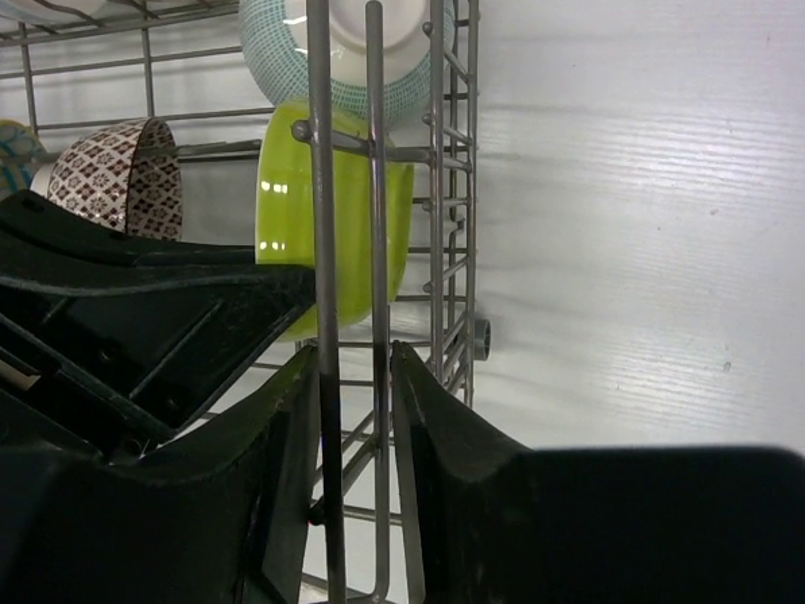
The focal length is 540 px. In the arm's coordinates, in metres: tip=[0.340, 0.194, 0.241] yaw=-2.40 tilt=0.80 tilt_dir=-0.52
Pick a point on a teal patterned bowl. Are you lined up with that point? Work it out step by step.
Teal patterned bowl: pixel (273, 11)
Where the gripper would land if lowered vertically: (464, 276)
Offset right in the image ≈ -0.074 m
Offset up in the image ≈ 0.134 m
Image right, in the arm's axes = (cos(yaw), sin(yaw)) = (cos(-2.40), sin(-2.40)) = (-0.737, -0.675)
Image up, in the arm's axes = (-sin(yaw), cos(yaw)) = (0.675, -0.737)
Move = offset right × image right + offset up × image up = -0.074 × (-0.737, -0.675) + 0.134 × (0.675, -0.737) = (0.145, -0.049) m
Target = tip + move = (0.340, 0.194) + (0.145, -0.049) = (0.485, 0.145) m
Distance to move = √(0.145² + (-0.049)²) = 0.153 m
Lined up (within 0.02 m)? 0.153 ≥ 0.02, so no
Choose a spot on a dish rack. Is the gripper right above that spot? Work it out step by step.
Dish rack: pixel (459, 341)
Where the gripper would land if lowered vertically: (464, 276)
Offset right in the image ≈ 0.000 m
Offset up in the image ≈ -0.037 m
Image right, in the arm's axes = (cos(yaw), sin(yaw)) = (cos(-2.40), sin(-2.40)) = (-0.737, -0.675)
Image up, in the arm's axes = (-sin(yaw), cos(yaw)) = (0.675, -0.737)
Move = offset right × image right + offset up × image up = 0.000 × (-0.737, -0.675) + (-0.037) × (0.675, -0.737) = (-0.025, 0.027) m
Target = tip + move = (0.340, 0.194) + (-0.025, 0.027) = (0.315, 0.221) m
Distance to move = √((-0.025)² + 0.027²) = 0.037 m
Lined up (within 0.02 m)? 0.037 ≥ 0.02, so no
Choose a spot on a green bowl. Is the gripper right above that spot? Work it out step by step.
Green bowl: pixel (285, 189)
Where the gripper would land if lowered vertically: (464, 276)
Offset right in the image ≈ -0.039 m
Offset up in the image ≈ 0.048 m
Image right, in the arm's axes = (cos(yaw), sin(yaw)) = (cos(-2.40), sin(-2.40)) = (-0.737, -0.675)
Image up, in the arm's axes = (-sin(yaw), cos(yaw)) = (0.675, -0.737)
Move = offset right × image right + offset up × image up = -0.039 × (-0.737, -0.675) + 0.048 × (0.675, -0.737) = (0.061, -0.009) m
Target = tip + move = (0.340, 0.194) + (0.061, -0.009) = (0.401, 0.185) m
Distance to move = √(0.061² + (-0.009)²) = 0.062 m
Lined up (within 0.02 m)? 0.062 ≥ 0.02, so no
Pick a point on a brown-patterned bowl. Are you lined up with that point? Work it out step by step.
Brown-patterned bowl: pixel (117, 178)
Where the gripper would land if lowered vertically: (464, 276)
Offset right in the image ≈ -0.152 m
Offset up in the image ≈ 0.059 m
Image right, in the arm's axes = (cos(yaw), sin(yaw)) = (cos(-2.40), sin(-2.40)) = (-0.737, -0.675)
Image up, in the arm's axes = (-sin(yaw), cos(yaw)) = (0.675, -0.737)
Move = offset right × image right + offset up × image up = -0.152 × (-0.737, -0.675) + 0.059 × (0.675, -0.737) = (0.152, 0.059) m
Target = tip + move = (0.340, 0.194) + (0.152, 0.059) = (0.492, 0.253) m
Distance to move = √(0.152² + 0.059²) = 0.163 m
Lined up (within 0.02 m)? 0.163 ≥ 0.02, so no
